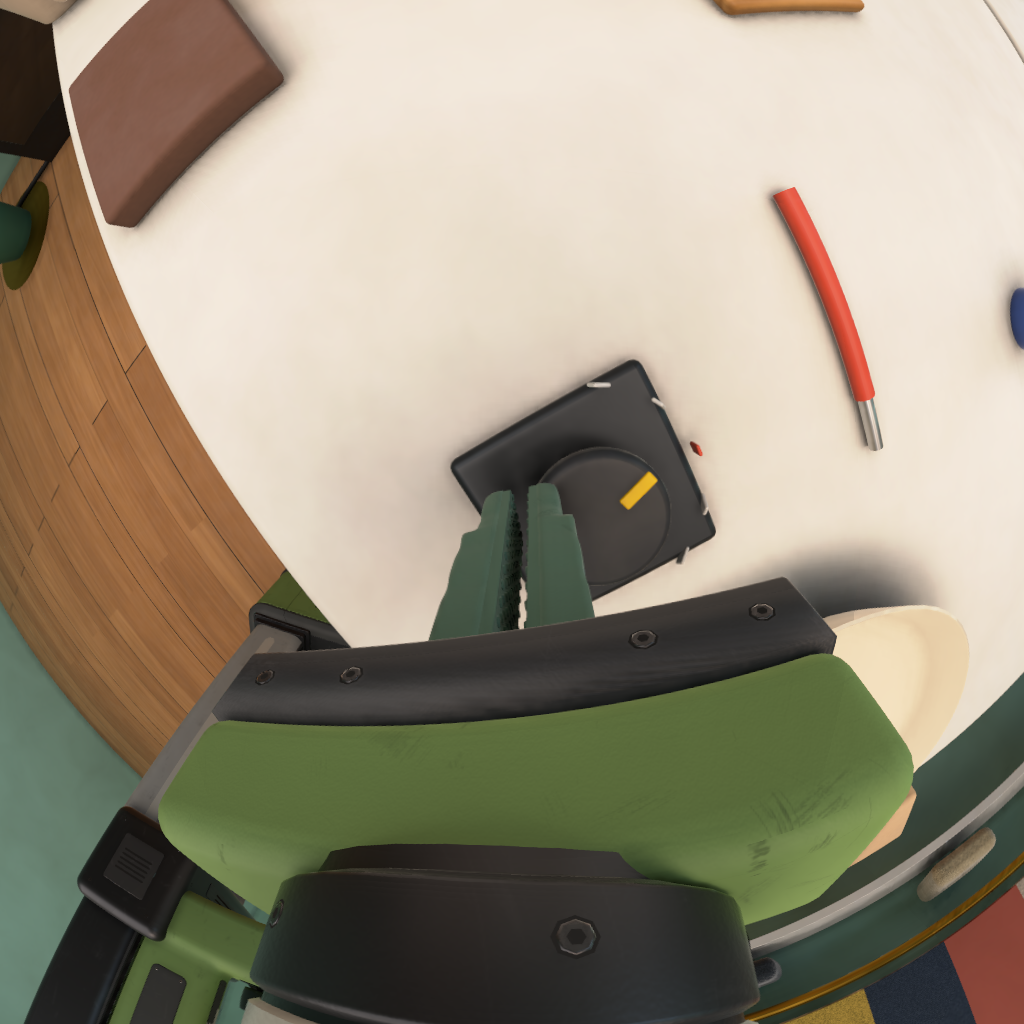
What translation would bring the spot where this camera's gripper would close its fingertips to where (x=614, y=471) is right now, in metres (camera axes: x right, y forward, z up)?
(0.036, -0.007, 0.017)

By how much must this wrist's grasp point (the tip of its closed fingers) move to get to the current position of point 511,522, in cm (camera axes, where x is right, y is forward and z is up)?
(-0.6, -2.8, -0.3)

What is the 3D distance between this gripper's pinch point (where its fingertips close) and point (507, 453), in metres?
0.034

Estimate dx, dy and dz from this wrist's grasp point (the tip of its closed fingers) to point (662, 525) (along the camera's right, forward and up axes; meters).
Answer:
(0.060, 0.001, -0.005)

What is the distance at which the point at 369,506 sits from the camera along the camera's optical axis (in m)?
0.225

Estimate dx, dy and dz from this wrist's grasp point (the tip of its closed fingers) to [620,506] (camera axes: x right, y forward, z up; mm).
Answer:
(40, -2, 3)

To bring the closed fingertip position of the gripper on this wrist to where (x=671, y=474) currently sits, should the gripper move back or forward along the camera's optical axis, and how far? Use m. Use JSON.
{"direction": "forward", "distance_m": 0.019}

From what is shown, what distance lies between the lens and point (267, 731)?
0.194ft

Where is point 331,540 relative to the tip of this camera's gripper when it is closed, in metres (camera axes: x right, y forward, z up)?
(-0.106, 0.047, -0.015)

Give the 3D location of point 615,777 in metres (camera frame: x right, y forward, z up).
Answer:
(0.012, 0.043, -0.030)

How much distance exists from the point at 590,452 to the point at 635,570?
59 millimetres

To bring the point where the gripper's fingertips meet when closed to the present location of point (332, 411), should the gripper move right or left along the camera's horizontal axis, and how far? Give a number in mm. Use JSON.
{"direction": "left", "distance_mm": 96}

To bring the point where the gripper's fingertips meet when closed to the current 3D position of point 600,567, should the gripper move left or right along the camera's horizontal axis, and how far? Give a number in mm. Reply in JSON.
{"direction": "right", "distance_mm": 34}

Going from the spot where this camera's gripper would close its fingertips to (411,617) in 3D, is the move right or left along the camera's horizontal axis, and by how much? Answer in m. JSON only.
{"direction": "left", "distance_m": 0.064}

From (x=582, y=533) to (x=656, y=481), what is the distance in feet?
0.127

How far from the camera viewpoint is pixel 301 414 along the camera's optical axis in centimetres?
20.7

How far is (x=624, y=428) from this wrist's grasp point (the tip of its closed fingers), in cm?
6.2

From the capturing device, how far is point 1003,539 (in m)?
0.225

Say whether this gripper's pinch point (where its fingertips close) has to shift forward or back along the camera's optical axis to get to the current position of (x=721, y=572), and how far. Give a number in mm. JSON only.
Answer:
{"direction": "forward", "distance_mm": 49}

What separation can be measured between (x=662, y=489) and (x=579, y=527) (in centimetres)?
3.9
